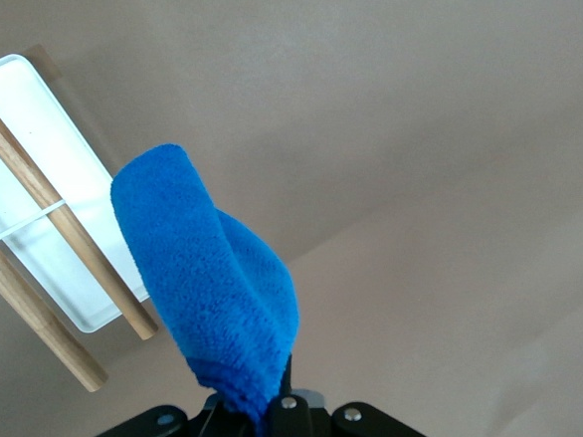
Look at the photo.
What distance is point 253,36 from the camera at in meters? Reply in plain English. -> The range from the camera to point 253,36 is 0.387 m.
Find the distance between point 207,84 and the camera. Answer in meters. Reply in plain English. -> Point 207,84 lies at roughly 0.381 m from the camera.
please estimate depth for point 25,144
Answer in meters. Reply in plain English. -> The camera depth at point 25,144 is 0.338 m.
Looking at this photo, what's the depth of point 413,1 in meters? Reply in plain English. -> In camera coordinates, point 413,1 has a depth of 0.435 m.
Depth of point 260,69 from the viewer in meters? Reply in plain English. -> The camera depth at point 260,69 is 0.394 m.
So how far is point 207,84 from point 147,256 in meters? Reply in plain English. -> The 3D distance between point 207,84 and point 147,256 comes to 0.289 m.
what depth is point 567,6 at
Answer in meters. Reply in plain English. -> The camera depth at point 567,6 is 0.502 m.
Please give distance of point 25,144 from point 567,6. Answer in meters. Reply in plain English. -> The segment joining point 25,144 and point 567,6 has a length of 0.650 m.
